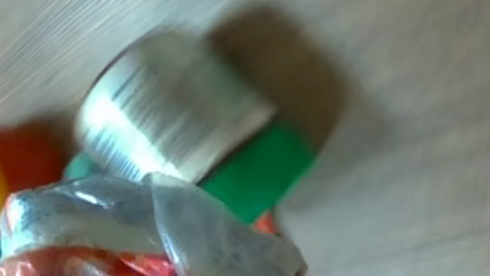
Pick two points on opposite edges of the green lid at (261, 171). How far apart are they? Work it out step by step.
Physical size ≈ 2.4 cm
Edges: (239, 149), (284, 194)
Apparent size = √((284 - 239)² + (194 - 149)²) = 64 px
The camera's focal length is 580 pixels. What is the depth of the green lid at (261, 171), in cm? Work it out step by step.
Depth = focal length × physical size / apparent size = 580 × 2.4 / 64 = 21.8 cm
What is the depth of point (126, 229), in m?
0.10
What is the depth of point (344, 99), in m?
0.25
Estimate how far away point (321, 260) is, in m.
0.27
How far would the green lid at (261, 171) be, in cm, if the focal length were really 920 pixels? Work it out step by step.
Depth = focal length × physical size / apparent size = 920 × 2.4 / 64 = 34.5 cm
